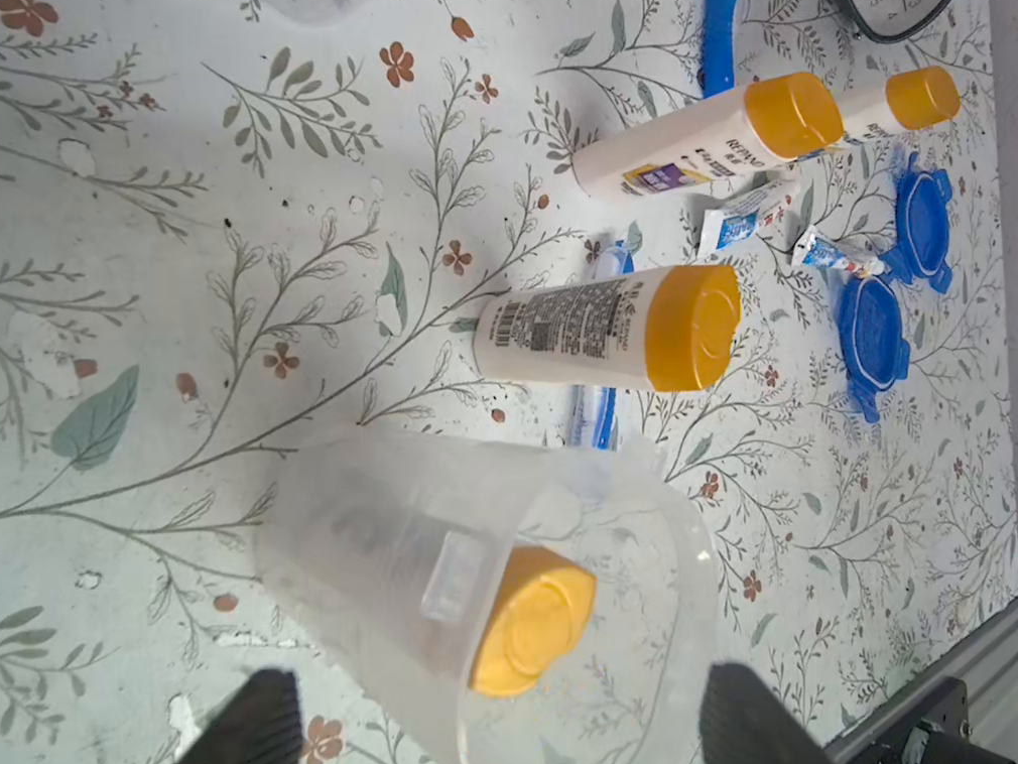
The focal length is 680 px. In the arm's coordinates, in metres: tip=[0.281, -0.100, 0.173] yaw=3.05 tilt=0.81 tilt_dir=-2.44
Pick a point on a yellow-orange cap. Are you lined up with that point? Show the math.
Yellow-orange cap: pixel (529, 621)
Where the gripper would land, going straight down: (520, 700)
Error right in the picture ~ 0.038 m
Error up in the picture ~ -0.011 m (as if seen from straight overhead; perspective puts the point's pixel above the landing spot)
Picture right, in the arm's axes = (cos(yaw), sin(yaw)) = (cos(3.05), sin(3.05)) = (-0.996, 0.091)
Picture up, in the arm's axes = (-sin(yaw), cos(yaw)) = (-0.091, -0.996)
Move = error right * picture right + error up * picture up = 0.038 * (-0.996, 0.091) + (-0.011) * (-0.091, -0.996) = (-0.037, 0.014) m
Target = tip + move = (0.281, -0.100) + (-0.037, 0.014) = (0.244, -0.086) m
Length of the move = sqrt((-0.037)**2 + 0.014**2) = 0.040 m
Lined up (within 0.02 m)? 0.040 >= 0.02, so no
